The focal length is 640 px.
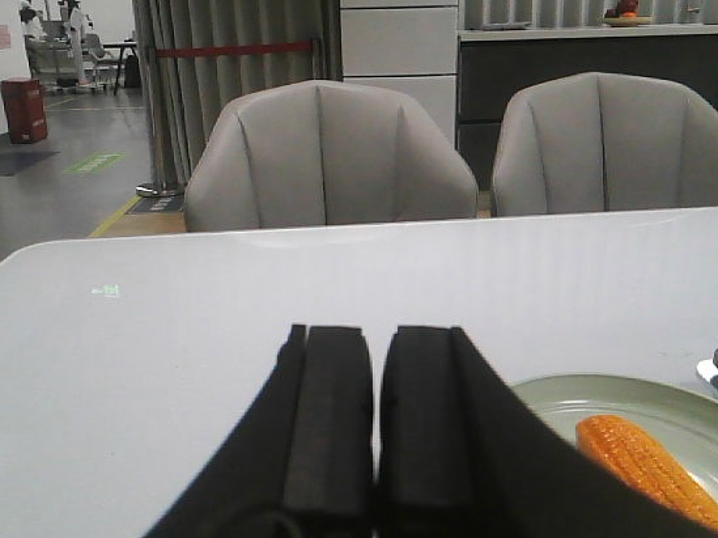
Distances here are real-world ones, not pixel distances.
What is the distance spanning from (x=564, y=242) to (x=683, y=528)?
77.2 centimetres

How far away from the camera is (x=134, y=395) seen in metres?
0.509

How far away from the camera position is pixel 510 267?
2.387 feet

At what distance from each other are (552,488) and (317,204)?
43.62 inches

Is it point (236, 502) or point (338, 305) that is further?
point (338, 305)

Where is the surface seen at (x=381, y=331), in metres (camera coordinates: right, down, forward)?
(0.020, 0.057, 0.590)

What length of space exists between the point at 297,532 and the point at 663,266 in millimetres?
731

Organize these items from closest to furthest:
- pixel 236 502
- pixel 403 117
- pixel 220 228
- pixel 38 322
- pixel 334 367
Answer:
pixel 236 502 → pixel 334 367 → pixel 38 322 → pixel 220 228 → pixel 403 117

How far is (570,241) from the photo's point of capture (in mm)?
800

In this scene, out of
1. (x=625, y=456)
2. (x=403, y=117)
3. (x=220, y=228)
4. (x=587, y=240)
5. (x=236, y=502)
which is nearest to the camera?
(x=236, y=502)

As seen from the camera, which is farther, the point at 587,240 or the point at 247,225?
the point at 247,225

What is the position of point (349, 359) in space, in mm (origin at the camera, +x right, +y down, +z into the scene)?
(-1, 14, 103)

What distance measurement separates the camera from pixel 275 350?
565 millimetres

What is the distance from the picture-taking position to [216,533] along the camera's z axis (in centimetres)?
6.7

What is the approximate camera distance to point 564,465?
75 millimetres

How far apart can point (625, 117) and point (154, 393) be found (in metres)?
1.005

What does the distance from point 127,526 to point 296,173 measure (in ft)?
2.701

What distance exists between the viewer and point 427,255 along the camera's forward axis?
2.536ft

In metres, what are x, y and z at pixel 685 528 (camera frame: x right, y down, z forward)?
(0.032, 0.025, 0.065)

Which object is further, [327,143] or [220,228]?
[327,143]

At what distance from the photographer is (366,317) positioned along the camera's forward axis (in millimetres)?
620

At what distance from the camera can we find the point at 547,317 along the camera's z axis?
0.605 meters
